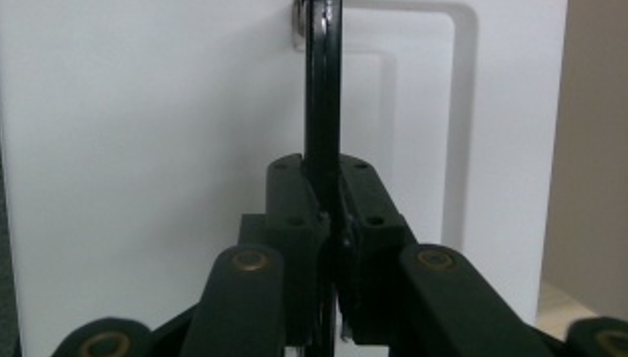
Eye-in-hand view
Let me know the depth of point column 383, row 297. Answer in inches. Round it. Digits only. 3
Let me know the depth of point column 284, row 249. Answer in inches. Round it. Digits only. 3
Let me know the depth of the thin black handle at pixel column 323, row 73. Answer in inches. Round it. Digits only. 4
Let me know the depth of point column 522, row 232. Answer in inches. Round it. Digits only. 8
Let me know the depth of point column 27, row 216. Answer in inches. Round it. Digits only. 6
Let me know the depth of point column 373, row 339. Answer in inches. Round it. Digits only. 3
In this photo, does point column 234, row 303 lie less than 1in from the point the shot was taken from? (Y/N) N
